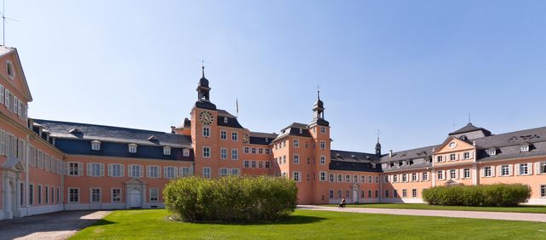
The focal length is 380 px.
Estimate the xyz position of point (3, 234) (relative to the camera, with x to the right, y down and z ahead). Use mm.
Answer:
(-11987, 5094, 16844)

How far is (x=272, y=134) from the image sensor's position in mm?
71062

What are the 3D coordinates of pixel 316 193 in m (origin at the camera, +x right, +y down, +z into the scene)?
(6.94, 11.66, 59.94)

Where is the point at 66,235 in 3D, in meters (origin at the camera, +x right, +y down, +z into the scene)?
(-8.90, 4.97, 16.33)

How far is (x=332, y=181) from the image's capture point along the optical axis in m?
62.9

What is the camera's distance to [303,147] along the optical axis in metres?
60.6

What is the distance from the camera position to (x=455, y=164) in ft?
184

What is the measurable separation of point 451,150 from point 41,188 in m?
53.2

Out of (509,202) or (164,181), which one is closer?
(509,202)

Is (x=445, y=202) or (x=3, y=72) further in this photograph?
(x=445, y=202)

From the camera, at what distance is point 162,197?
49.4 m

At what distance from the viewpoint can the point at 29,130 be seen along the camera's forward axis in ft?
96.9

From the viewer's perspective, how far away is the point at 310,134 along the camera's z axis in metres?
62.1

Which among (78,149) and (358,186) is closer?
(78,149)

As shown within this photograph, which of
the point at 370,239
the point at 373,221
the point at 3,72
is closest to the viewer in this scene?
the point at 370,239

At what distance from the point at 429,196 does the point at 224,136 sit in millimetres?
29244

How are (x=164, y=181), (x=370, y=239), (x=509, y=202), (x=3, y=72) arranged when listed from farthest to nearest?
(x=164, y=181) > (x=509, y=202) > (x=3, y=72) > (x=370, y=239)

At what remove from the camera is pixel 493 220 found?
69.6 feet

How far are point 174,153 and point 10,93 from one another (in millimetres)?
25920

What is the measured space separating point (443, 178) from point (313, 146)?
20.4 m

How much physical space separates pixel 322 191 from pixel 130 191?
29286mm

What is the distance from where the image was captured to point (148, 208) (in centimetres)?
4747

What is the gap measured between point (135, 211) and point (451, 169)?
45.2 meters
